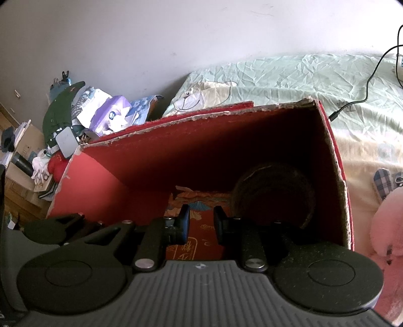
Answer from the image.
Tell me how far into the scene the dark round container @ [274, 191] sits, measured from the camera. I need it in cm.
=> 18.8 centimetres.
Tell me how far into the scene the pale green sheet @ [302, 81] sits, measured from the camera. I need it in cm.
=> 32.2 centimetres.
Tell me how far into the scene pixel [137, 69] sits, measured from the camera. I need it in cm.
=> 58.3 centimetres.
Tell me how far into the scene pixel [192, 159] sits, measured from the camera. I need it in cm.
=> 20.0 centimetres.
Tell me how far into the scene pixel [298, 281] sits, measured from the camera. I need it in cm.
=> 4.4 centimetres.
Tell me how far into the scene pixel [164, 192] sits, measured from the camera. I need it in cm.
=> 28.7 centimetres.
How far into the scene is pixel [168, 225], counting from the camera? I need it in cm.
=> 9.3 centimetres.
